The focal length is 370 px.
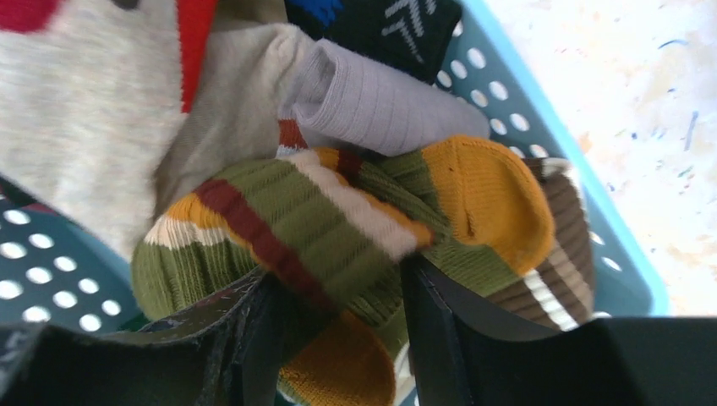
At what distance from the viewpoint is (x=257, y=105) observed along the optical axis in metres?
0.134

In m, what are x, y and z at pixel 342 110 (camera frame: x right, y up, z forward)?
(-0.005, 0.029, 0.111)

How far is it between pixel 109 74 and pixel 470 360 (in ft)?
0.353

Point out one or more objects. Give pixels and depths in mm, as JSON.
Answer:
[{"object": "basket", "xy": [507, 94], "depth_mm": 135}, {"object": "grey ribbed sock", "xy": [380, 105], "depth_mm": 114}, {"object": "green striped sock", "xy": [338, 212], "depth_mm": 110}]

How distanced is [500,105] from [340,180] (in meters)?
0.072

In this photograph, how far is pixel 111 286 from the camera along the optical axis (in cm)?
18.5

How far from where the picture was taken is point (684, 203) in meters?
0.234

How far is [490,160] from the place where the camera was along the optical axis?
0.395 ft

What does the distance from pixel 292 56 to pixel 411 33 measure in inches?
1.68

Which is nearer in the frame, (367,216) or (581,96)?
(367,216)

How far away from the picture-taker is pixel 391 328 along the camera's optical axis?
0.498 feet

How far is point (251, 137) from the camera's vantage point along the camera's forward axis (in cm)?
13.6

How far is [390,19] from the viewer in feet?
0.423

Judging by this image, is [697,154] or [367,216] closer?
[367,216]

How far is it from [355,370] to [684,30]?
0.272 metres

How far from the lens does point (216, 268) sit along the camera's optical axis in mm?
113

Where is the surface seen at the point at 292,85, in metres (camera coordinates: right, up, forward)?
(-0.024, 0.043, 0.130)

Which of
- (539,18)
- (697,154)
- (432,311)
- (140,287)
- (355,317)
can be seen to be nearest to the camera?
(432,311)
